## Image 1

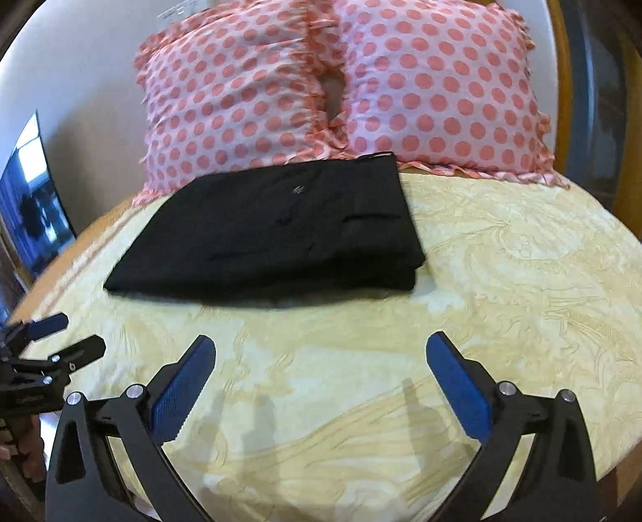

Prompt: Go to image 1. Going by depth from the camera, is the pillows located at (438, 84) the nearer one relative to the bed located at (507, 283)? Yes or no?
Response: no

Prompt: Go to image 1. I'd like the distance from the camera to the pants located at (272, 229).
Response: 8.8 inches

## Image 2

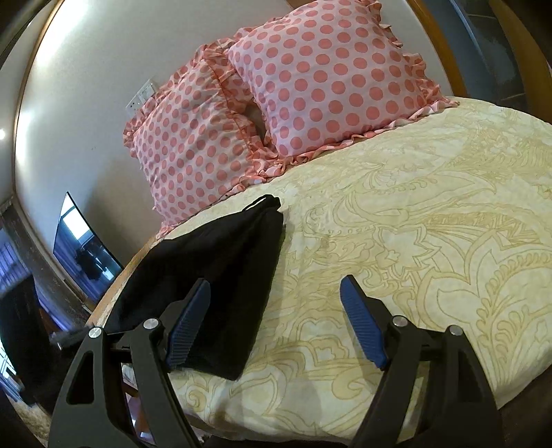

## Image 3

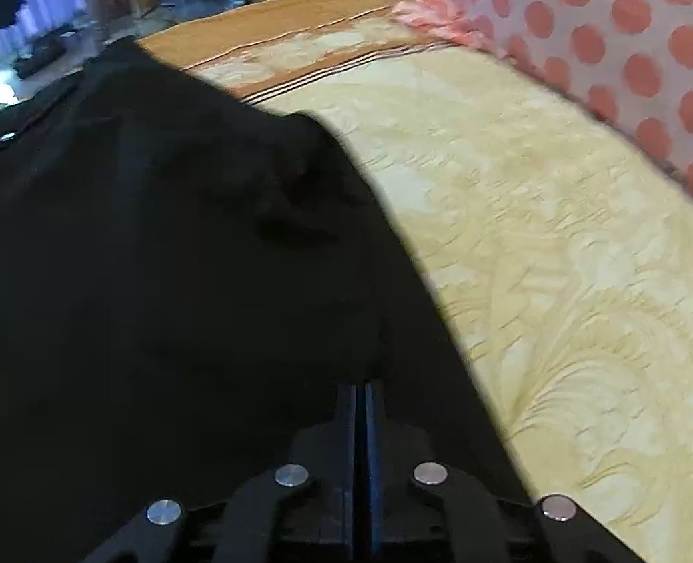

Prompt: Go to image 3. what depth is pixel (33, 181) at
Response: 6.7 inches

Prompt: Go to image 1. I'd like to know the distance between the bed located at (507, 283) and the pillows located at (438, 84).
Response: 12.6 inches

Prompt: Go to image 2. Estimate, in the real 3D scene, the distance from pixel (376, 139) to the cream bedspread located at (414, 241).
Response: 10.7 inches

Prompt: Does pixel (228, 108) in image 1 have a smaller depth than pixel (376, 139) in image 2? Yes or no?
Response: no

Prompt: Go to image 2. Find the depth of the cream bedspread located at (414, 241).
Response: 5.2 inches

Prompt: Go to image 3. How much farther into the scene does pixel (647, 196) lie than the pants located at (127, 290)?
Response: 2.2 inches

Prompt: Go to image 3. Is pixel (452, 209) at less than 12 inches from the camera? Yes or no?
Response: yes

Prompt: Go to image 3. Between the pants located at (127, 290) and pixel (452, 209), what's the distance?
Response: 5.3 inches

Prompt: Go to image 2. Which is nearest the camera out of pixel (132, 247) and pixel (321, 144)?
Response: pixel (321, 144)

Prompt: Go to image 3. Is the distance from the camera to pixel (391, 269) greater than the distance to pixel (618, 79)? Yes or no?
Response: no

